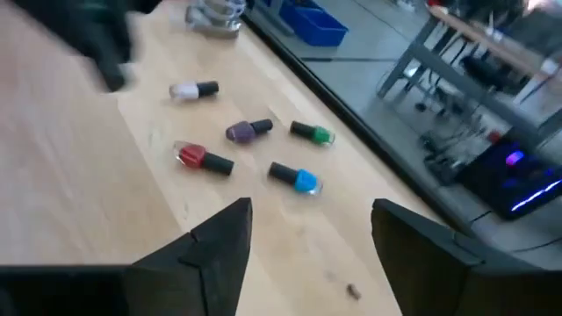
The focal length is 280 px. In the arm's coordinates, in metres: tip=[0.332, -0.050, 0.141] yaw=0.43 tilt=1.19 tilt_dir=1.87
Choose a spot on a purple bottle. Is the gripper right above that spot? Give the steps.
Purple bottle: pixel (244, 131)
Going straight down, the gripper lands: below the image
Error right in the image ≈ -0.016 m
Error up in the image ≈ 0.195 m
Image right, in the arm's axes = (cos(yaw), sin(yaw)) = (cos(0.43), sin(0.43)) = (0.909, 0.417)
Image up, in the arm's axes = (-sin(yaw), cos(yaw)) = (-0.417, 0.909)
Move = error right * image right + error up * image up = -0.016 * (0.909, 0.417) + 0.195 * (-0.417, 0.909) = (-0.096, 0.171) m
New position = tip + move = (0.332, -0.050) + (-0.096, 0.171) = (0.236, 0.121) m
Distance to move = sqrt((-0.096)^2 + 0.171^2) = 0.196 m
Lined up (within 0.02 m)? 0.196 >= 0.02, so no
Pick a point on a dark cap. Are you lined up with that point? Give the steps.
Dark cap: pixel (282, 172)
Going straight down, the gripper lands: below the image
Error right in the image ≈ 0.033 m
Error up in the image ≈ 0.149 m
Image right, in the arm's axes = (cos(yaw), sin(yaw)) = (cos(0.43), sin(0.43)) = (0.909, 0.417)
Image up, in the arm's axes = (-sin(yaw), cos(yaw)) = (-0.417, 0.909)
Move = error right * image right + error up * image up = 0.033 * (0.909, 0.417) + 0.149 * (-0.417, 0.909) = (-0.032, 0.149) m
New position = tip + move = (0.332, -0.050) + (-0.032, 0.149) = (0.300, 0.099) m
Distance to move = sqrt((-0.032)^2 + 0.149^2) = 0.152 m
Lined up (within 0.02 m)? 0.152 >= 0.02, so no
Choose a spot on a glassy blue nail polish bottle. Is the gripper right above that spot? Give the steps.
Glassy blue nail polish bottle: pixel (299, 178)
Going straight down, the gripper lands: below the image
Error right in the image ≈ 0.053 m
Error up in the image ≈ 0.144 m
Image right, in the arm's axes = (cos(yaw), sin(yaw)) = (cos(0.43), sin(0.43)) = (0.909, 0.417)
Image up, in the arm's axes = (-sin(yaw), cos(yaw)) = (-0.417, 0.909)
Move = error right * image right + error up * image up = 0.053 * (0.909, 0.417) + 0.144 * (-0.417, 0.909) = (-0.012, 0.153) m
New position = tip + move = (0.332, -0.050) + (-0.012, 0.153) = (0.320, 0.103) m
Distance to move = sqrt((-0.012)^2 + 0.153^2) = 0.153 m
Lined up (within 0.02 m)? 0.153 >= 0.02, so no
